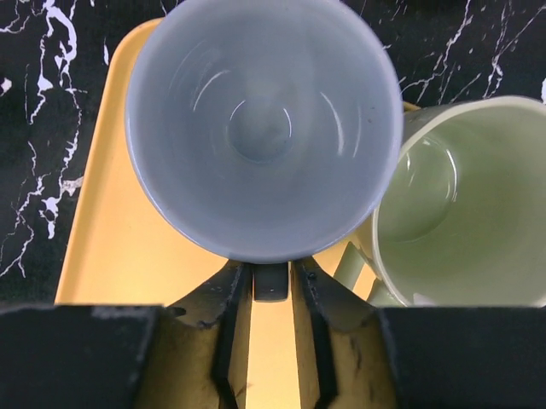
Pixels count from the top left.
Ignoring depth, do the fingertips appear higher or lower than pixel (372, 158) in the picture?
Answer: Lower
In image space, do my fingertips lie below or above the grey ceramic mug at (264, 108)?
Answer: Below
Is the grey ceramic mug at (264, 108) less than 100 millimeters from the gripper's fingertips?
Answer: Yes
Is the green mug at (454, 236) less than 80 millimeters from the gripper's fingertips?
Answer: No
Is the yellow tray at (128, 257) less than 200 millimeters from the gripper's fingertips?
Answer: Yes
